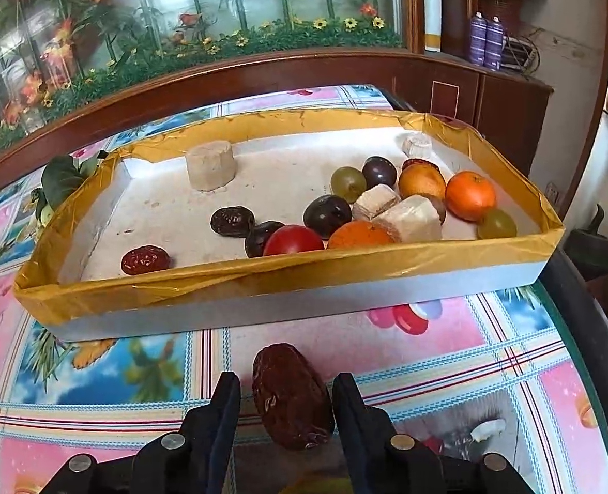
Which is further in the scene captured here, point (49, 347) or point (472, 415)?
point (49, 347)

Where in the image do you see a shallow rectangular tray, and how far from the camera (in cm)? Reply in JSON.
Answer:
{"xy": [165, 284], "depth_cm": 11.0}

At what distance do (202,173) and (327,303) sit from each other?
0.502ft

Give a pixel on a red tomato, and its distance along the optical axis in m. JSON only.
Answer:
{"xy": [292, 240], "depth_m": 0.146}

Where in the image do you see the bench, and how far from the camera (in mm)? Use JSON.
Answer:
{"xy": [469, 349], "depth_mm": 130}

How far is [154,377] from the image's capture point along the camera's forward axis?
12.8 centimetres

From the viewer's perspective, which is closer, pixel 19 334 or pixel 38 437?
pixel 38 437

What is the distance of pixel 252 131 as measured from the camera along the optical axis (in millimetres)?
258

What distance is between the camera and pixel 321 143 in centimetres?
26.6

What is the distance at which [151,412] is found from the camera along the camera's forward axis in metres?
0.11

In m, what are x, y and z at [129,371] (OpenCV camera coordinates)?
(-0.086, 0.059, 0.130)

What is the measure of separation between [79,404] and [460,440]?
17.9 cm

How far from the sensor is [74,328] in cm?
12.9

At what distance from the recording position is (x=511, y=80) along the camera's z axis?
2.879 ft

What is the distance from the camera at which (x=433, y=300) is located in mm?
151

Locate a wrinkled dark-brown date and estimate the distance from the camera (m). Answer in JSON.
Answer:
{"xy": [291, 397], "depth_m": 0.097}

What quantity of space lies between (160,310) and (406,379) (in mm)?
110

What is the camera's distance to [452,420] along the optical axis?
4.18 inches

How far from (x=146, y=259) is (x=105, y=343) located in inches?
2.08

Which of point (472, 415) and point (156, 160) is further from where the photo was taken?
point (156, 160)

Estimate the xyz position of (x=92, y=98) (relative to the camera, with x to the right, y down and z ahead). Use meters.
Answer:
(-0.741, -0.580, 0.881)
